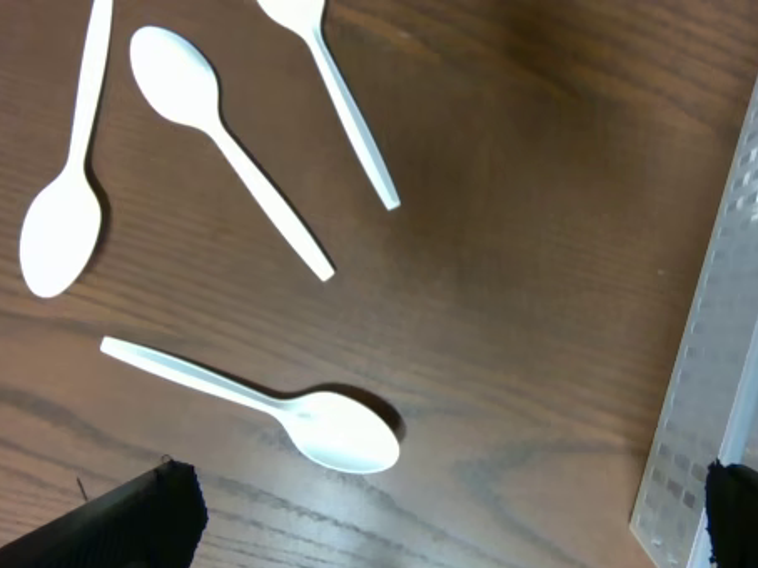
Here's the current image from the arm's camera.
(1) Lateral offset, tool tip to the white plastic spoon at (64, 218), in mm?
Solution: left by 199 millimeters
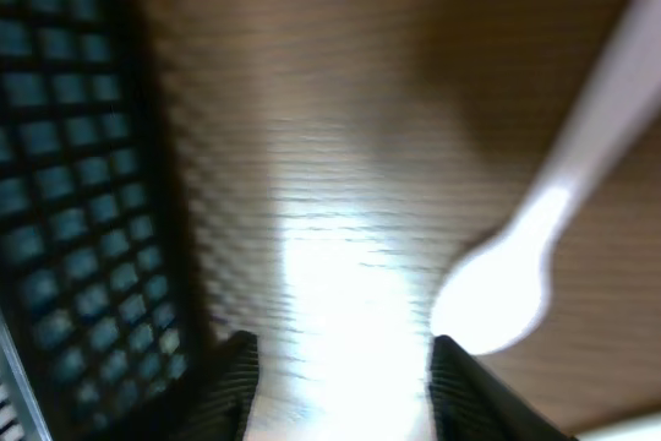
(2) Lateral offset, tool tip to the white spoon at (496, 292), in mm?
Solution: right by 59 millimeters
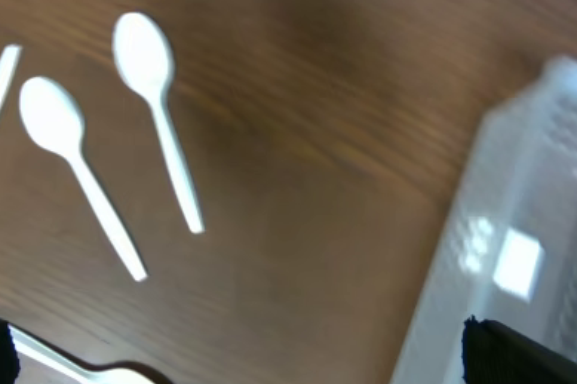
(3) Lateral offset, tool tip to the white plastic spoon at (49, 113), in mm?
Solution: left by 134 millimeters
